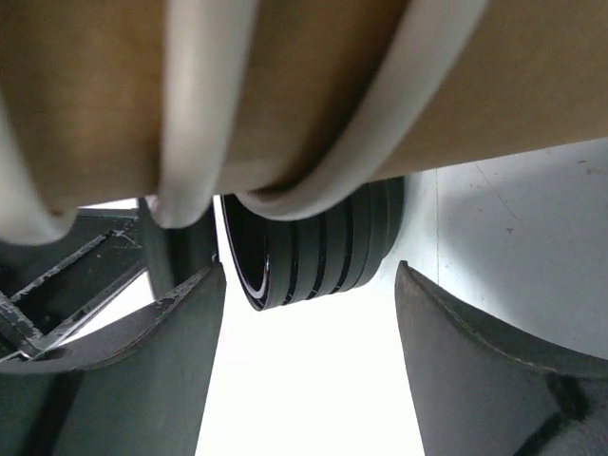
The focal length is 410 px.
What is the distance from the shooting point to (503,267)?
12.6 cm

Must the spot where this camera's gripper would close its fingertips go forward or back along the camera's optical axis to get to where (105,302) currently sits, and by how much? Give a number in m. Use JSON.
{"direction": "forward", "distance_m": 0.040}

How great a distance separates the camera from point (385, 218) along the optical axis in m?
0.16

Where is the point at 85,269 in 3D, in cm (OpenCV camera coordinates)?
(-9.9, 1.9, 18.7)

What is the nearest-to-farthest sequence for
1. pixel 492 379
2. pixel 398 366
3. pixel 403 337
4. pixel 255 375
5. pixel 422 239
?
pixel 492 379 < pixel 403 337 < pixel 422 239 < pixel 398 366 < pixel 255 375

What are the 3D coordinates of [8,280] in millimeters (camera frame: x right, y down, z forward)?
(-126, 22, 175)

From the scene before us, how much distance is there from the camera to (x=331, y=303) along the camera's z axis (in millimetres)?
243

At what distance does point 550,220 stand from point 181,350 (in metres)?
0.10

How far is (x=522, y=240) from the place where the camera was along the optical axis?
11.9cm

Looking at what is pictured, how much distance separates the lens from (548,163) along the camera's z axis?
10.9cm

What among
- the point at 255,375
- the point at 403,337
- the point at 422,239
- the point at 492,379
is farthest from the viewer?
the point at 255,375

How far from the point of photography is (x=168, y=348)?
91 millimetres

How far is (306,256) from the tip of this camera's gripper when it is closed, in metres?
0.007

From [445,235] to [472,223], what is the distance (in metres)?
0.01

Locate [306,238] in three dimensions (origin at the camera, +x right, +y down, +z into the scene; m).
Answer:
(0.001, 0.004, 0.147)

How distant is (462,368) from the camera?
0.08 metres

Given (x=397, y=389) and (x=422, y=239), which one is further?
(x=397, y=389)

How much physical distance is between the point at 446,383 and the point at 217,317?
0.08 m

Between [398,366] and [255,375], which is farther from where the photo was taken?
[255,375]

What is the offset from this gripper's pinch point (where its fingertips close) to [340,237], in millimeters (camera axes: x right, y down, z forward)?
(12, -13, 2)

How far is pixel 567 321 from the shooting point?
108 mm

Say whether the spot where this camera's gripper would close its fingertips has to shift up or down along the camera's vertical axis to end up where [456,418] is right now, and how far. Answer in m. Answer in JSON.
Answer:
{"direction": "down", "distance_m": 0.024}

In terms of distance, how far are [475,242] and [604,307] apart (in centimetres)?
4.3

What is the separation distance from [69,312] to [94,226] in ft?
0.13

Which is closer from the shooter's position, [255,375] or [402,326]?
[402,326]

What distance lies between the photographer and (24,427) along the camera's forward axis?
0.166ft
